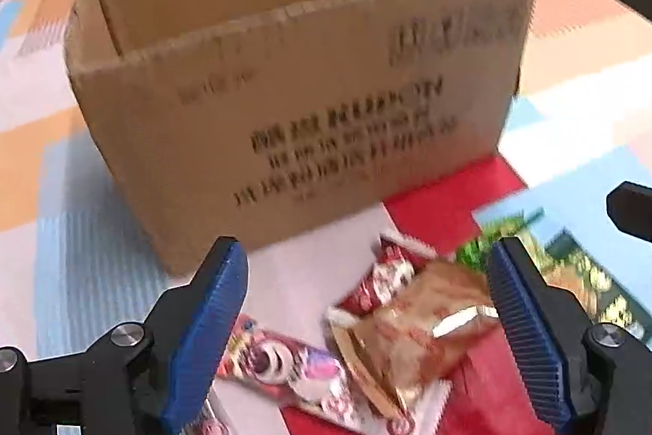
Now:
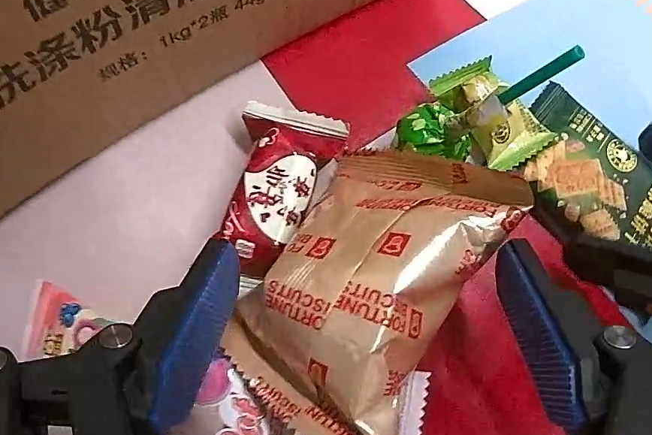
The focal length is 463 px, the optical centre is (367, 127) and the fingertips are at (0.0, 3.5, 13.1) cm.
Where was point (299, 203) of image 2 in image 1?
[401, 286]
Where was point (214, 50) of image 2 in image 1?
[357, 194]
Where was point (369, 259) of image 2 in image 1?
[426, 316]
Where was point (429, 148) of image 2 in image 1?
[471, 262]
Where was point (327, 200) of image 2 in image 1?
[413, 282]
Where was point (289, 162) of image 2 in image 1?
[399, 264]
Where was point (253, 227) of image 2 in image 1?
[373, 293]
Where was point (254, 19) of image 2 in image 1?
[381, 179]
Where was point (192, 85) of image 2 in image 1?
[341, 211]
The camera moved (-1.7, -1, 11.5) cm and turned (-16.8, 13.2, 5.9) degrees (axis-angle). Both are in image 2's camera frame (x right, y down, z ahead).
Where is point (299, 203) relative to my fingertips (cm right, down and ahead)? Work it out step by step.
In image 1: (401, 286)
Lens distortion: too large to triangulate
Depth by eye ≈ 13.1 cm
Right of the camera = (x − centre x) × depth / focal length = (299 − 367) × 13.1 / 463 = -1.9 cm
Down from the camera = (y − centre y) × depth / focal length = (203 − 127) × 13.1 / 463 = 2.2 cm
From the fingertips = (right, down, depth) − fingertips = (-1.9, 2.2, 13.1) − (0.0, 3.5, 13.1) = (-1.9, -1.3, 0.0) cm
Between the fingers? maybe
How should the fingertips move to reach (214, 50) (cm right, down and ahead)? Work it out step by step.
In image 1: (357, 194)
Lens distortion: too large to triangulate
Depth by eye ≈ 14.9 cm
Right of the camera ≈ -5.2 cm
Down from the camera ≈ -2.6 cm
From the fingertips = (right, down, depth) − fingertips = (-5.2, -2.6, 14.9) − (0.0, 3.5, 13.1) = (-5.2, -6.1, 1.8) cm
Between the fingers? no
